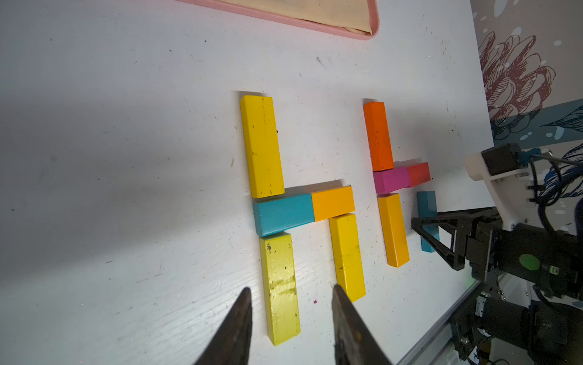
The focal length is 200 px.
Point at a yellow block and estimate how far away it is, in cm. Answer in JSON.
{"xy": [260, 130], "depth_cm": 19.3}
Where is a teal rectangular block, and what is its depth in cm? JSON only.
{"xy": [284, 213], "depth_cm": 19.7}
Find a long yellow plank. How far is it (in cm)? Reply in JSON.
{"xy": [343, 224], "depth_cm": 23.4}
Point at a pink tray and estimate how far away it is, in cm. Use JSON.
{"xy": [270, 15], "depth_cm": 21.4}
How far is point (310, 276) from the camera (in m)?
0.22
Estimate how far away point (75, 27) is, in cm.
14.4
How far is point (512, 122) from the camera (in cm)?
54.0
